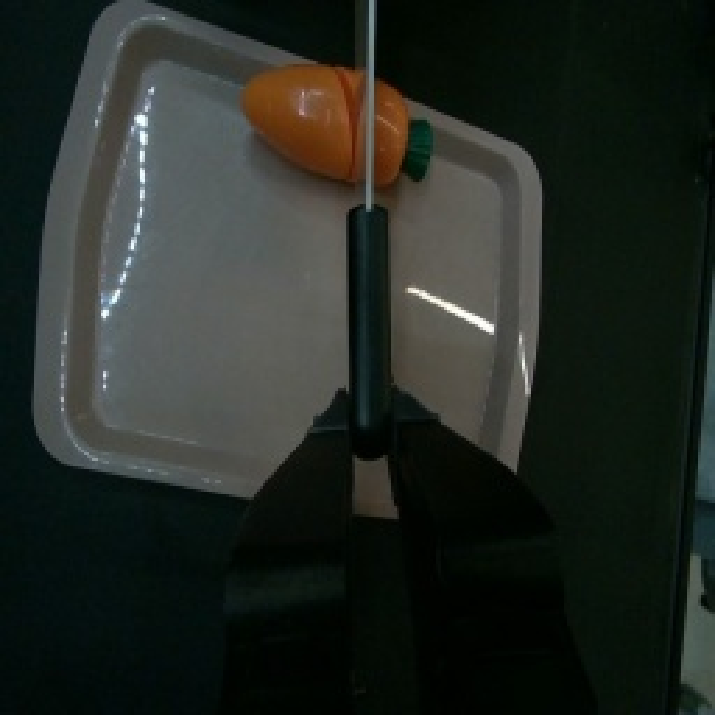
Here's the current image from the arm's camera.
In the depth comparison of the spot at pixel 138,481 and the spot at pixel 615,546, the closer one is the spot at pixel 138,481.
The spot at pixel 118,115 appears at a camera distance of 179 millimeters.
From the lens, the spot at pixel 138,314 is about 185 millimeters away.
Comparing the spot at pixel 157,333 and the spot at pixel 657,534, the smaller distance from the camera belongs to the spot at pixel 157,333.
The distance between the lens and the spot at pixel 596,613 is 238 millimeters.
